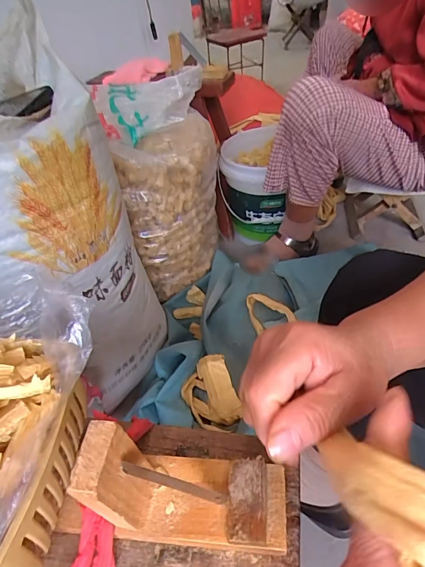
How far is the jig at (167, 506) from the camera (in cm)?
25.7
